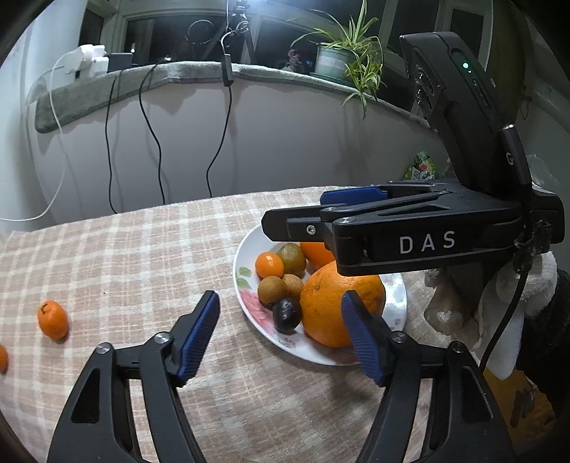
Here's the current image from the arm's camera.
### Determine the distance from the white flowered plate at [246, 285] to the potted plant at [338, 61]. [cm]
58 cm

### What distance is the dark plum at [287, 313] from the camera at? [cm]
15 cm

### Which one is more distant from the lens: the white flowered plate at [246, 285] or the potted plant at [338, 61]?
The potted plant

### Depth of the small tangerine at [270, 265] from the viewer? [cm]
19 cm

